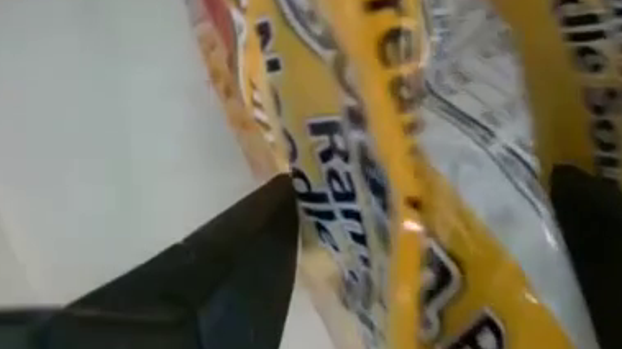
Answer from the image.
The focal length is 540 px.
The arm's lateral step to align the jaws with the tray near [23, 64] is 10.7 centimetres left.
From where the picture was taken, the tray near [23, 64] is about 15.0 centimetres away.
